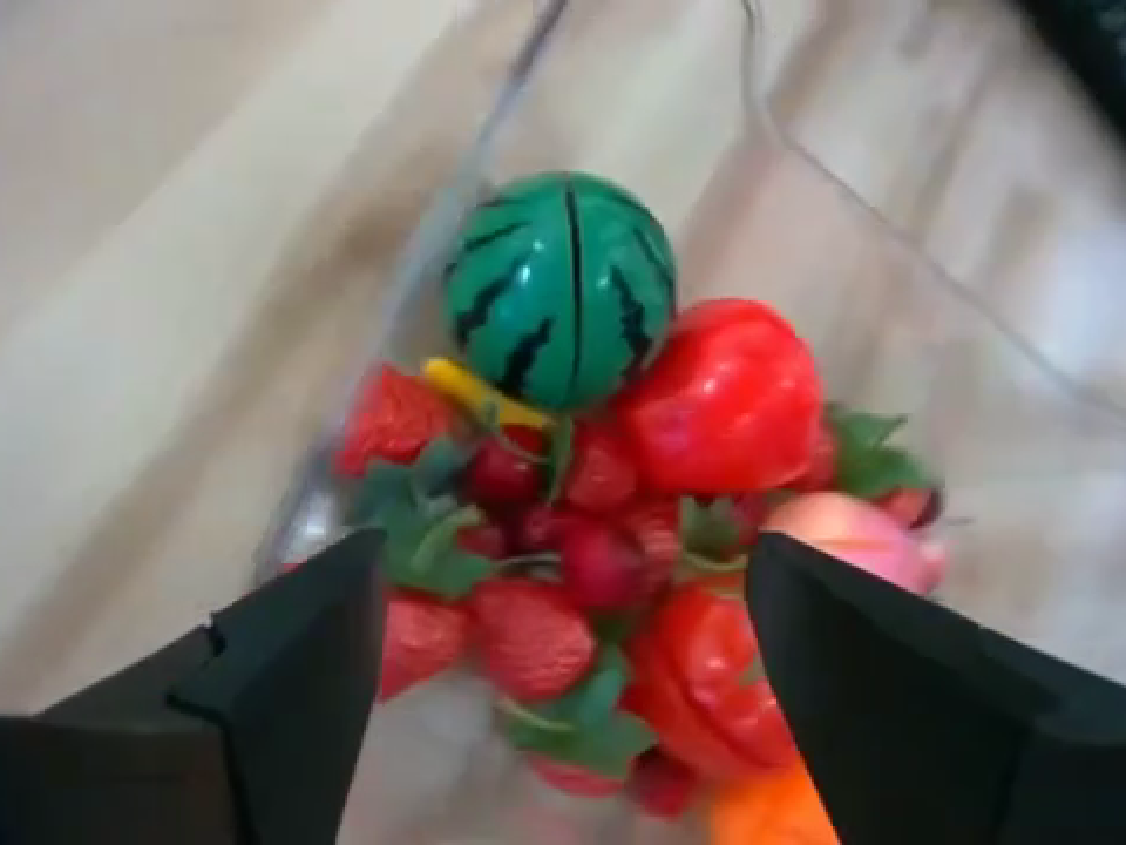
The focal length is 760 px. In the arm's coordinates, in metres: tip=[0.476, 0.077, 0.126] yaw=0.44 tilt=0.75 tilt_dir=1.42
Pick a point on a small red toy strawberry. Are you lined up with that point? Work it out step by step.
Small red toy strawberry: at (404, 414)
Spot straight below the gripper: (355, 592)
Offset right in the image ≈ -0.001 m
Offset up in the image ≈ 0.040 m
Image right, in the arm's axes = (cos(yaw), sin(yaw)) = (cos(0.44), sin(0.44)) = (0.905, 0.426)
Image up, in the arm's axes = (-sin(yaw), cos(yaw)) = (-0.426, 0.905)
Move = offset right × image right + offset up × image up = -0.001 × (0.905, 0.426) + 0.040 × (-0.426, 0.905) = (-0.018, 0.036) m
Goal = tip + move = (0.476, 0.077) + (-0.018, 0.036) = (0.458, 0.113) m
Length of the move = √((-0.018)² + 0.036²) = 0.040 m
Lined up (within 0.02 m)? 0.040 ≥ 0.02, so no
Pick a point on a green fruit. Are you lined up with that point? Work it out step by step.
Green fruit: at (559, 296)
Spot straight below the gripper: (355, 592)
Offset right in the image ≈ 0.023 m
Offset up in the image ≈ 0.062 m
Image right, in the arm's axes = (cos(yaw), sin(yaw)) = (cos(0.44), sin(0.44)) = (0.905, 0.426)
Image up, in the arm's axes = (-sin(yaw), cos(yaw)) = (-0.426, 0.905)
Move = offset right × image right + offset up × image up = 0.023 × (0.905, 0.426) + 0.062 × (-0.426, 0.905) = (-0.006, 0.066) m
Goal = tip + move = (0.476, 0.077) + (-0.006, 0.066) = (0.470, 0.143) m
Length of the move = √((-0.006)² + 0.066²) = 0.066 m
Lined up (within 0.02 m)? 0.066 ≥ 0.02, so no
